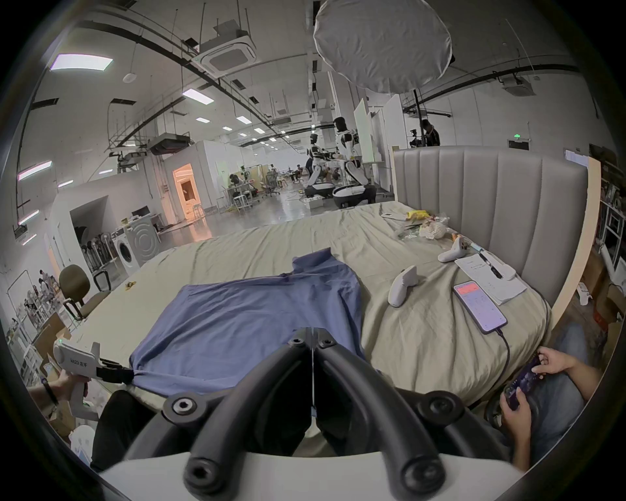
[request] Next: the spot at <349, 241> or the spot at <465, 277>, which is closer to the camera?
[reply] The spot at <465, 277>.
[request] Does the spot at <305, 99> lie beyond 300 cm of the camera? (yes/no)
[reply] Yes.
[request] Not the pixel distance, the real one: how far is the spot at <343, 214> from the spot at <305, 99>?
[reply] About 718.3 cm.
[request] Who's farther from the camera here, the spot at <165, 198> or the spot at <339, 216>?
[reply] The spot at <165, 198>.
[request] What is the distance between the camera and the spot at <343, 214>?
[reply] About 109.3 cm.
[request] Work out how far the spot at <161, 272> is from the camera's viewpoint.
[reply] About 82.6 cm.
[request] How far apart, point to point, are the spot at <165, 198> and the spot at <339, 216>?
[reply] About 754.1 cm.
